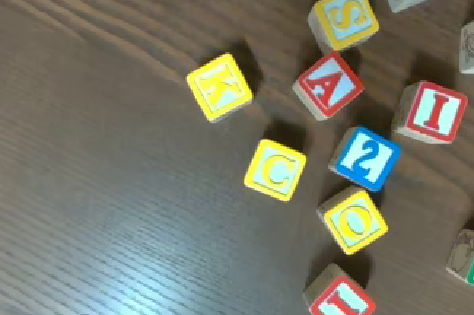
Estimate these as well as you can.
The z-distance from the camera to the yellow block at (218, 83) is 28 cm.
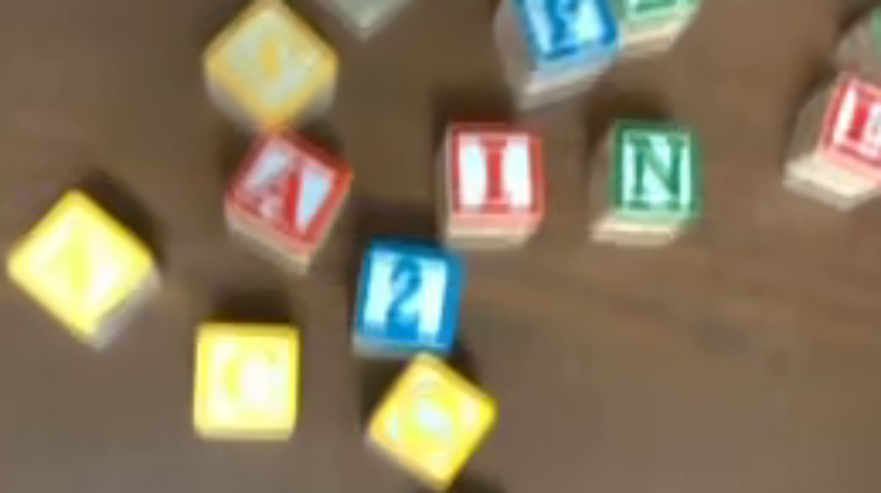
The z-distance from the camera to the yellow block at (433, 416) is 34 cm.
